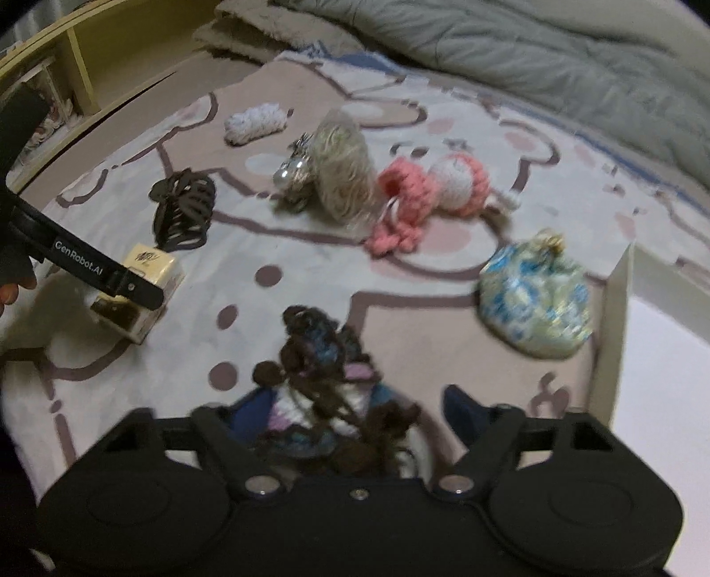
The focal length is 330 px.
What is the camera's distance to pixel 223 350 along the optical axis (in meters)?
0.203

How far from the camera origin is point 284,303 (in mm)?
223

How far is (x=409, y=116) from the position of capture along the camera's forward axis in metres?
0.380

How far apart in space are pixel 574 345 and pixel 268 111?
0.418 metres

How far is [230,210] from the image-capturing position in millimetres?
286

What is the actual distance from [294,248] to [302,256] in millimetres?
12

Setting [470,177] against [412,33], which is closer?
[470,177]

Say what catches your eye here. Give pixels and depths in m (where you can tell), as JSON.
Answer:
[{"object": "yellow shelf", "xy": [80, 66]}, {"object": "tan pillow", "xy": [266, 31], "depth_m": 0.511}, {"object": "printed sheet", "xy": [443, 275], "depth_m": 0.235}, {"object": "grey quilt", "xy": [510, 48], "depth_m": 0.450}, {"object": "white box", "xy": [656, 355]}]

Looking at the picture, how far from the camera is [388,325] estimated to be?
0.694 ft

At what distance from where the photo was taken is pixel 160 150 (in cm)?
36.4

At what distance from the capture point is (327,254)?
0.249m

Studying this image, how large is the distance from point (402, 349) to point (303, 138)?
23.3cm

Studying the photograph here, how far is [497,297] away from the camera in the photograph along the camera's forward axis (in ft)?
0.656

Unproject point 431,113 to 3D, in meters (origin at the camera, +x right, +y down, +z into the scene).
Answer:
(0.093, -0.262, 0.382)

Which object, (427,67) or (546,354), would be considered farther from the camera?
(427,67)

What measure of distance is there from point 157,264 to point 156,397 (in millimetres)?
100

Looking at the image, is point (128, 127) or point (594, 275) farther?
point (128, 127)

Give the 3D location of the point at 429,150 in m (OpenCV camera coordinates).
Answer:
(0.075, -0.174, 0.331)
